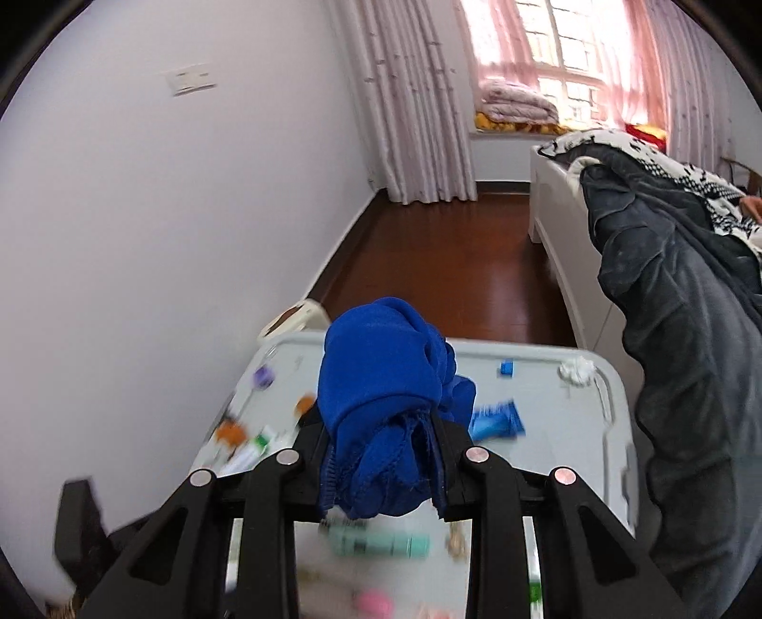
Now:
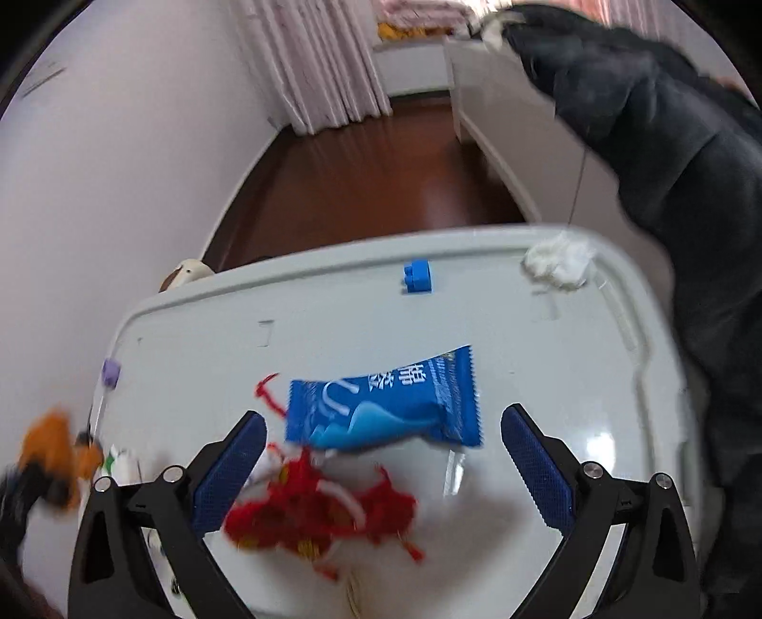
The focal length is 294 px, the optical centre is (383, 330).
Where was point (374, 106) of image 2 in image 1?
[462, 190]
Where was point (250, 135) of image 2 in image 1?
[353, 194]
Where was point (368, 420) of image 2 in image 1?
[483, 428]
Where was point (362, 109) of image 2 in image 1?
[451, 190]
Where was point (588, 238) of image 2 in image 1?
[595, 359]
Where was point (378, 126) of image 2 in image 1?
[463, 209]
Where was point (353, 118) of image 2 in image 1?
[442, 197]
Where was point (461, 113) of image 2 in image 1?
[537, 218]
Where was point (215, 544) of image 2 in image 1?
hidden
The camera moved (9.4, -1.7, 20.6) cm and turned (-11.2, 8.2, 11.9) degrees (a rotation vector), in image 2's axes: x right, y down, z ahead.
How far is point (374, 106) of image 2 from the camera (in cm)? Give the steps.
Match in image 1: (462, 190)
Lens distortion: too large to triangulate
Estimated depth ≈ 124.9 cm
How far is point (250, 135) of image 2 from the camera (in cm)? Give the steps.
Match in image 1: (353, 194)
Lens distortion: too large to triangulate
Estimated depth ≈ 108.5 cm
